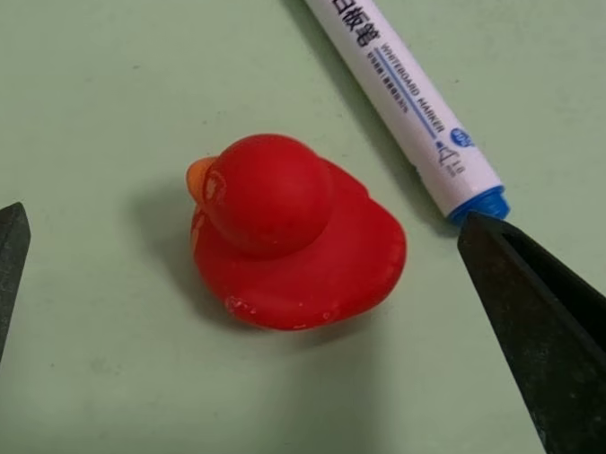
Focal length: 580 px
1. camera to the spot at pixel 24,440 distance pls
About 0.128 meters
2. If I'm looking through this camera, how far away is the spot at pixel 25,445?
About 0.127 meters
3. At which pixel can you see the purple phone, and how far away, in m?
Can't see any purple phone
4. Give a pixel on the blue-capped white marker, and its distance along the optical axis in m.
385,65, 0.175 meters
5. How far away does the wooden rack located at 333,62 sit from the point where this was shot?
No wooden rack in this image
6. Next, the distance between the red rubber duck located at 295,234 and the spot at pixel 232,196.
About 0.016 meters
